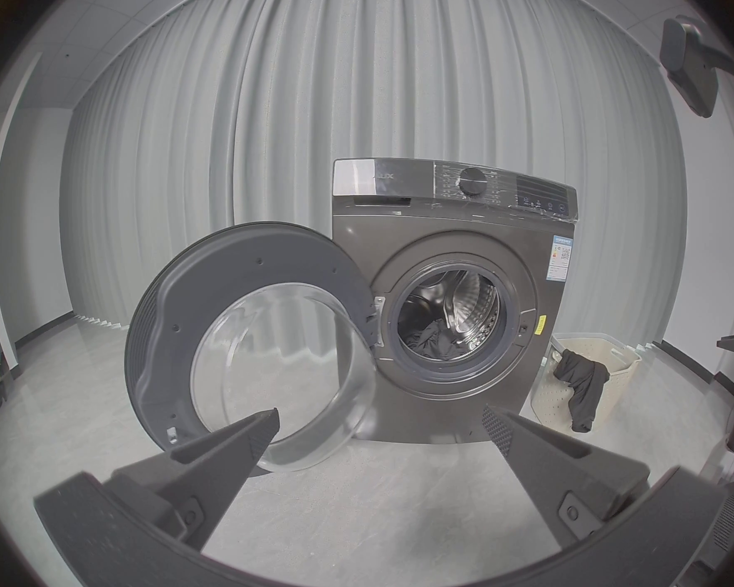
Report the depth value at the surface at (370, 384). Roughly is fine. Spell it out.
thirty-six centimetres

Estimate, in the real 3D scene, the distance from the surface at (348, 191) to the surface at (534, 201). Roughly is fine. Spell it out.
forty-one centimetres

Depth reading at the surface at (549, 326)? Roughly is fine. Spell it out.
forty-six centimetres

Tell me which of the surface at (394, 473) and the surface at (249, 157) sits nearer to the lens.
the surface at (394, 473)

Is the surface at (466, 189) out past 20 centimetres from the camera?
yes

